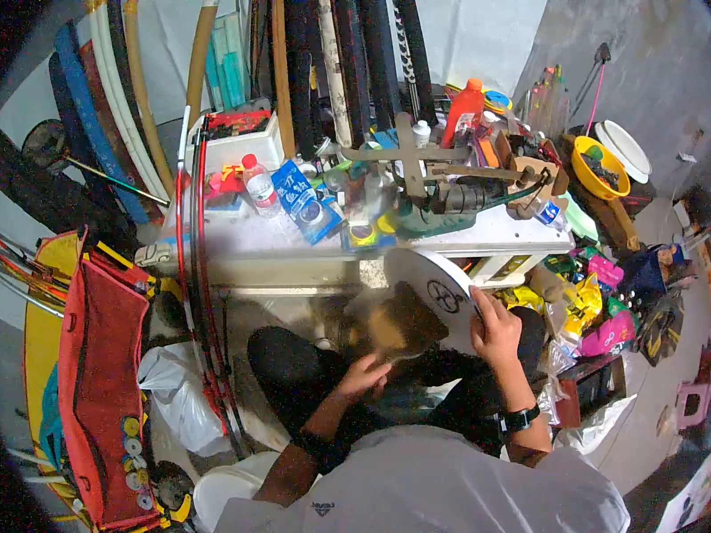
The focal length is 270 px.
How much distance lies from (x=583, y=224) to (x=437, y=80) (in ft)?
2.510

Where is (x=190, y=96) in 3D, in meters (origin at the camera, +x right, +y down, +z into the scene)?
(-0.616, -0.607, 0.709)

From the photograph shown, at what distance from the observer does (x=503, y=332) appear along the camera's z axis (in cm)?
34.1

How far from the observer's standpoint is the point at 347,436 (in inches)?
15.99

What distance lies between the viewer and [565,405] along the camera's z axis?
68.2 centimetres

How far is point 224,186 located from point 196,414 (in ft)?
2.275

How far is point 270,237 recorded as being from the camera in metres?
0.684

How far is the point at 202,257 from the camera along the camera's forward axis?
25.64 inches

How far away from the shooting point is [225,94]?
0.776 metres

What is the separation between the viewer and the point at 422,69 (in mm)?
628

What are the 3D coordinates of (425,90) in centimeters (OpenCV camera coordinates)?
(20.0, -52.8, 67.0)

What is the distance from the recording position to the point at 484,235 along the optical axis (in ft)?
2.147

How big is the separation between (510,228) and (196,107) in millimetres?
1120

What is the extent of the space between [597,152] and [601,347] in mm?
825

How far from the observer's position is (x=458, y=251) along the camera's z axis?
66.5 centimetres

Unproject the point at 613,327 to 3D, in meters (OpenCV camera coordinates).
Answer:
(1.090, 0.275, 0.745)
